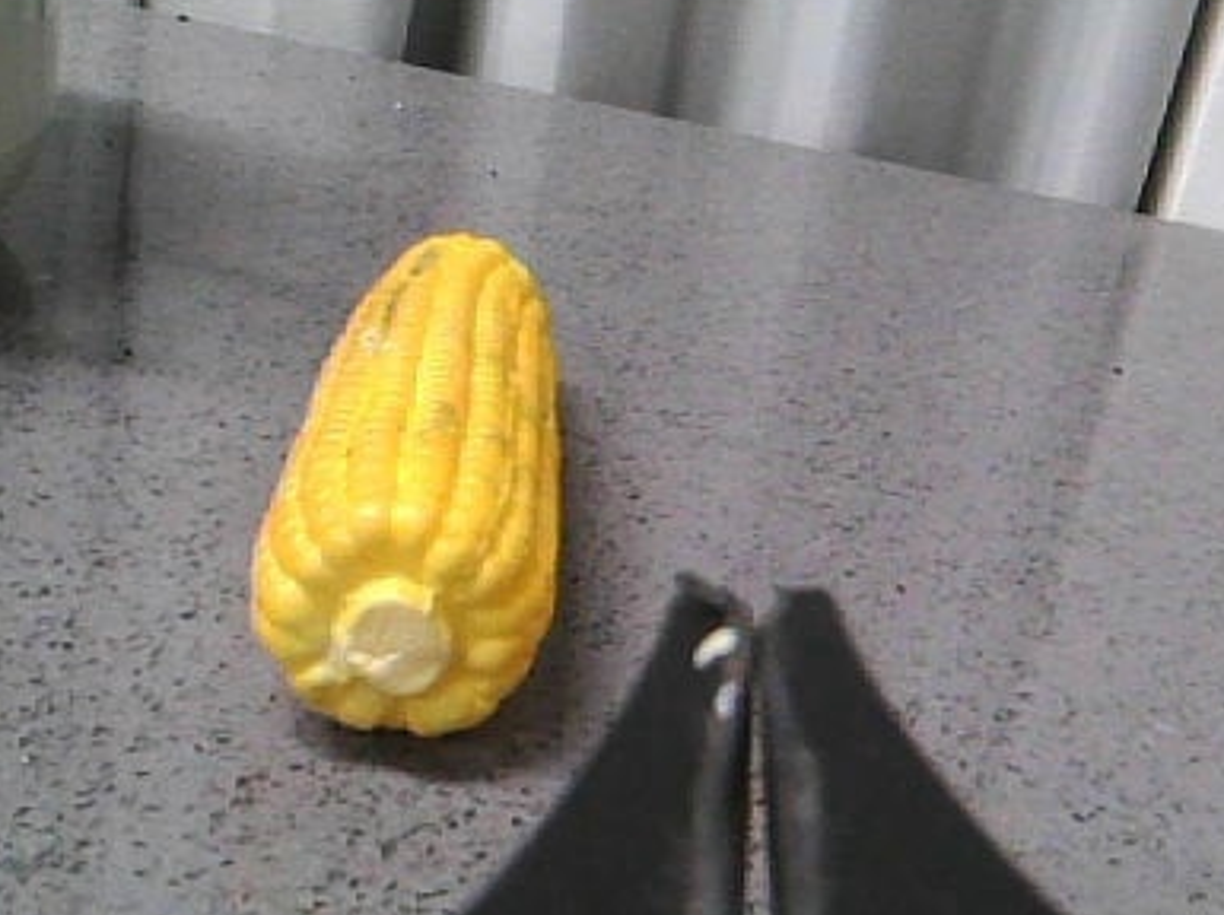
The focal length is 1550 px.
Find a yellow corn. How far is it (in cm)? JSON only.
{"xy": [405, 567], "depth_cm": 24.2}
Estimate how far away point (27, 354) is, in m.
0.365
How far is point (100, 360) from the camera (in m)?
0.369
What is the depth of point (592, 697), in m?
0.285
